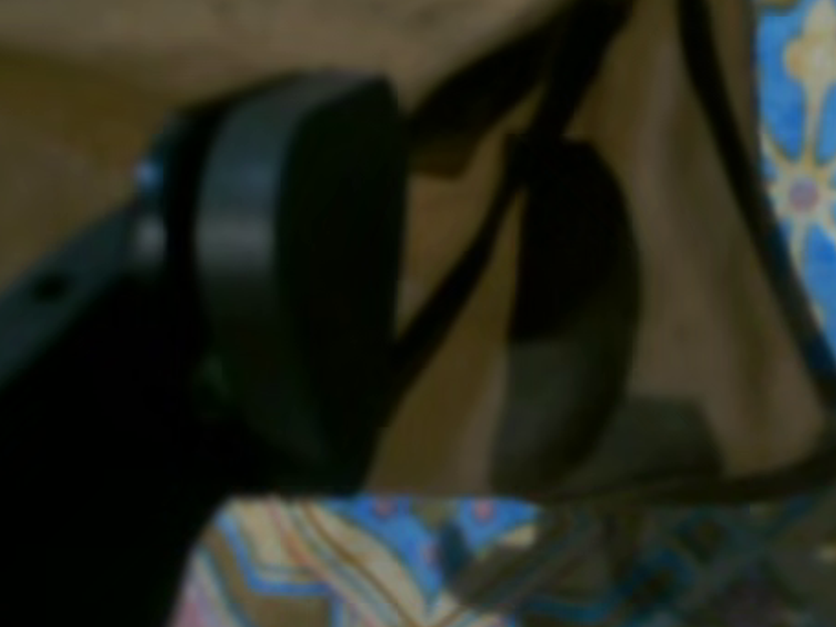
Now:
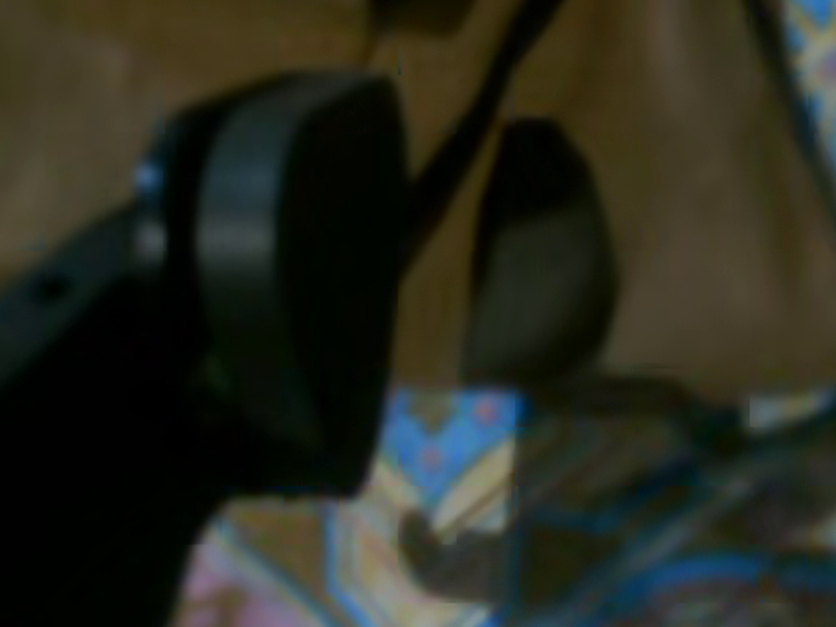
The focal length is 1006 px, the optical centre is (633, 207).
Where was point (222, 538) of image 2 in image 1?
[233, 623]
